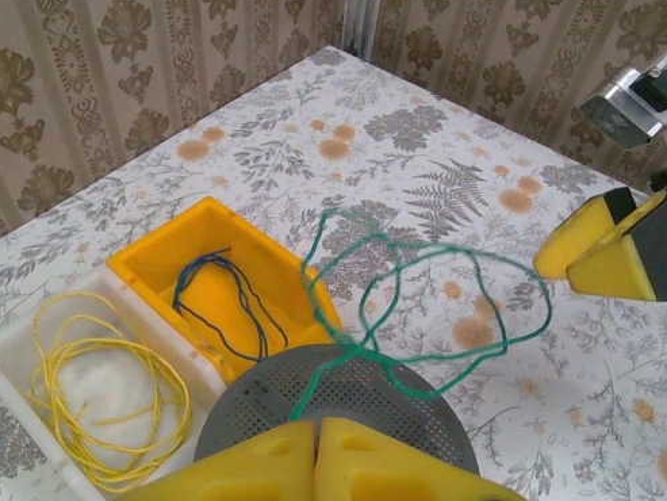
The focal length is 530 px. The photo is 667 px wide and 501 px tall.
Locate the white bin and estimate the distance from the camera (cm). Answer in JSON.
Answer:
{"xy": [14, 385], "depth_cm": 39.3}

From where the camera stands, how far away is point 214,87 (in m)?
0.701

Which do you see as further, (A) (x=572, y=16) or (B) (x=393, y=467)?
(A) (x=572, y=16)

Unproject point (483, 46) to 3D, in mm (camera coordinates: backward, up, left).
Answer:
(-790, 301, -221)

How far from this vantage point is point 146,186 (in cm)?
61.7

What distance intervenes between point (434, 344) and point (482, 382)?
55 millimetres

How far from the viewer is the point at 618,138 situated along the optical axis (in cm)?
30.3

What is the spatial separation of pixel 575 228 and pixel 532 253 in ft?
0.892

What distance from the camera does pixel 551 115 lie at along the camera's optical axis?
0.787 meters

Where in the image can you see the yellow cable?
(43, 367)

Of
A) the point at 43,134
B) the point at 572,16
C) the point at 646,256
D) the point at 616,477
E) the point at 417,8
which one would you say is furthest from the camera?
the point at 417,8

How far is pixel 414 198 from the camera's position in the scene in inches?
25.57

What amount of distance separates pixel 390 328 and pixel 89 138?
39.0 cm

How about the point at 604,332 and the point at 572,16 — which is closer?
the point at 604,332

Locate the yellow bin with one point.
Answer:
(158, 293)

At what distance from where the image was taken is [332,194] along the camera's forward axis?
0.638 m

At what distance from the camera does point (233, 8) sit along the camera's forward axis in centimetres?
65.5

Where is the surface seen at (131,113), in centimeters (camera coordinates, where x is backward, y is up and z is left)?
(-60.7, 16.1, 23.7)

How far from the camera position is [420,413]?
1.301ft

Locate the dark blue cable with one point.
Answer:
(249, 316)

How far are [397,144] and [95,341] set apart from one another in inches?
17.80
